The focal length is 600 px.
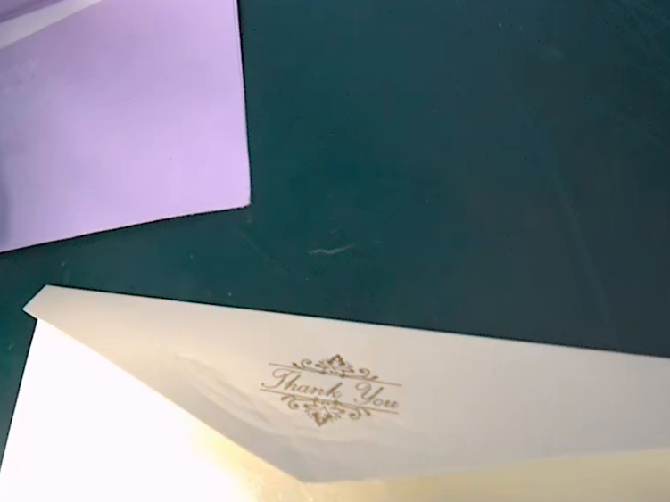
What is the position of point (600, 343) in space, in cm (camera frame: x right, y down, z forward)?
(6.7, 2.4, 18.7)

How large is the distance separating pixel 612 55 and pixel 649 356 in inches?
3.36

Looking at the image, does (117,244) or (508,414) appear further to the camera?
(117,244)

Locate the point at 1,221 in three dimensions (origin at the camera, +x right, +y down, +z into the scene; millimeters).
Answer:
(-135, -13, 221)

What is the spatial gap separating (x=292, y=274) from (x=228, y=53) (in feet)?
0.286

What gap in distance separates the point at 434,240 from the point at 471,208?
1.4 cm

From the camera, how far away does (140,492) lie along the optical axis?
18.0 cm

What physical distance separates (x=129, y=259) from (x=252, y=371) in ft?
0.208

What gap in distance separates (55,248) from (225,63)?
3.64 inches

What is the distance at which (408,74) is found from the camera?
8.77 inches

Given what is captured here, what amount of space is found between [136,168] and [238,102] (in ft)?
0.145

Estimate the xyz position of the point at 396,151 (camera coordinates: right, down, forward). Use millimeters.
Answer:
(17, -30, 213)

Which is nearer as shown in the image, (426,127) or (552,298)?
(552,298)

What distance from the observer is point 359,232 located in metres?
0.205

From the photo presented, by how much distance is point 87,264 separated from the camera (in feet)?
0.693

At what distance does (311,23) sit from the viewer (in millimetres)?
235

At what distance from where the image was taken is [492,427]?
178mm

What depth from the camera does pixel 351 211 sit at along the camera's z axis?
20.8cm

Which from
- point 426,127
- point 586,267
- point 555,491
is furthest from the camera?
point 426,127

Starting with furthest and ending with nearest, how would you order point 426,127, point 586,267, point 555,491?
1. point 426,127
2. point 586,267
3. point 555,491

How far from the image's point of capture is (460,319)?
19.2 centimetres

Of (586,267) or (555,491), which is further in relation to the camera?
(586,267)

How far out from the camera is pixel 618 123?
0.209 m
